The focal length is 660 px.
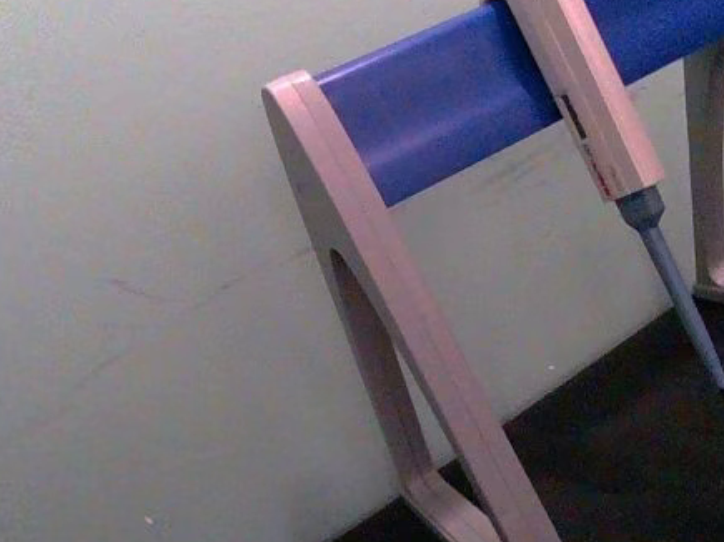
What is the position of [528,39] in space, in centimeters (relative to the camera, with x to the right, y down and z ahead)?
(5.6, -7.8, 21.5)

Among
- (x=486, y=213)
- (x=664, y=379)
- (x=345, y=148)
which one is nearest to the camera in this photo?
(x=345, y=148)

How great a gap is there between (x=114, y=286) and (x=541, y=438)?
0.850 ft

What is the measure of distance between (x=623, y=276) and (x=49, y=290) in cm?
37.2

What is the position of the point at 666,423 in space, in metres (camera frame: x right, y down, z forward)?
(0.161, 0.080, 0.351)

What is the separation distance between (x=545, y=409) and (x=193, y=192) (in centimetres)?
25.0

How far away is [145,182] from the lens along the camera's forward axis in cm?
35.9

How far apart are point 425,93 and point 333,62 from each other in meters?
0.183

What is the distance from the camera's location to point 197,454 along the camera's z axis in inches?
15.65

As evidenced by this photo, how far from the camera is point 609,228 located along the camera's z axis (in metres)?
0.459

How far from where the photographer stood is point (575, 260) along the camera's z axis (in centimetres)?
45.3

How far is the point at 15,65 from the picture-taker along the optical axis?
0.327 metres

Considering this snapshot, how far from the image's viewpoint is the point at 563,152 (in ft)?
1.433

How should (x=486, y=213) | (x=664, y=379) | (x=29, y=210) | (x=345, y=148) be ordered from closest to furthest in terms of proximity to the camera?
(x=345, y=148) < (x=29, y=210) < (x=664, y=379) < (x=486, y=213)

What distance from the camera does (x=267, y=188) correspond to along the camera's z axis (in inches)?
14.95

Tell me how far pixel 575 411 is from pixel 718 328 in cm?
10.2

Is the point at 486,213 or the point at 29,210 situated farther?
the point at 486,213

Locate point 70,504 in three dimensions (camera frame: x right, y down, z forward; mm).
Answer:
(-166, 133, 380)

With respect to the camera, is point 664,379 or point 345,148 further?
point 664,379

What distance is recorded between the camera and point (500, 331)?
442mm

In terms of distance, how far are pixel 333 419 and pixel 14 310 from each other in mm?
196

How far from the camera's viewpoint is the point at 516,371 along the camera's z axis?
450 mm

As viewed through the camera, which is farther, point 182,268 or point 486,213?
point 486,213
